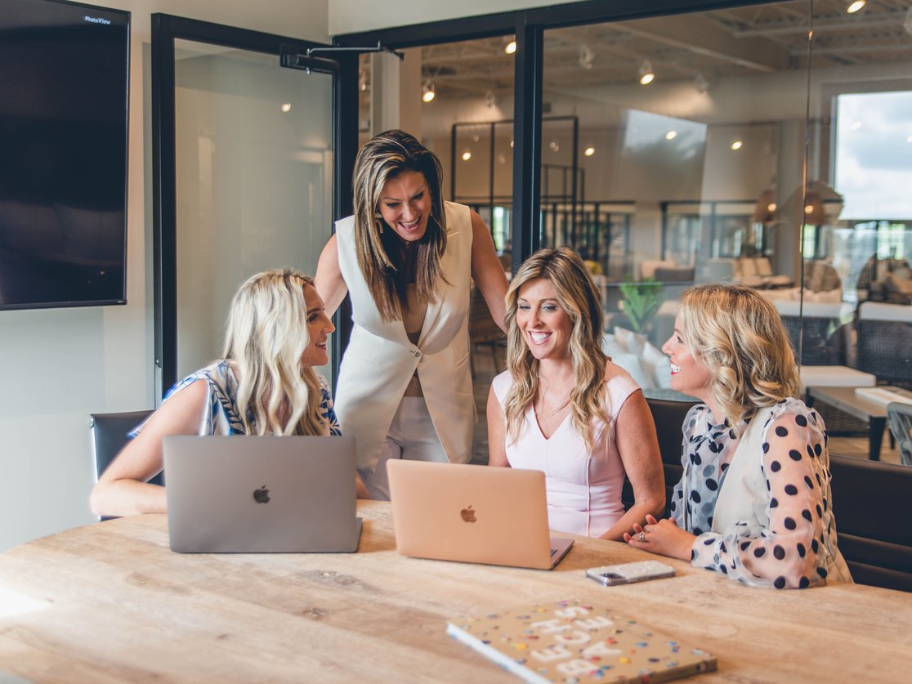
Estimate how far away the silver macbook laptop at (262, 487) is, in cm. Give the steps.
Edge pixels: (166, 494), (356, 495)
Actual size ≈ 37.5 cm
Size in the image = √((356 − 166)² + (495 − 494)²) = 190 px
Focal length ≈ 970 px
Distance from the camera = focal length × actual size ÷ size in the image = 970 × 37.5 ÷ 190 = 191.4 cm
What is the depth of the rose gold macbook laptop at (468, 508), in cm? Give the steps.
Edge pixels: (393, 524), (573, 541)
Actual size ≈ 34.6 cm
Size in the image = √((573 − 393)² + (541 − 524)²) = 181 px
Distance from the camera = focal length × actual size ÷ size in the image = 970 × 34.6 ÷ 181 = 185.4 cm
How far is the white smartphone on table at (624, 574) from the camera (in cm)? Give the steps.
Edge pixels: (590, 578), (673, 566)
Actual size ≈ 15.9 cm
Size in the image = √((673 − 590)² + (578 − 566)²) = 84 px
Distance from the camera = focal length × actual size ÷ size in the image = 970 × 15.9 ÷ 84 = 183.6 cm
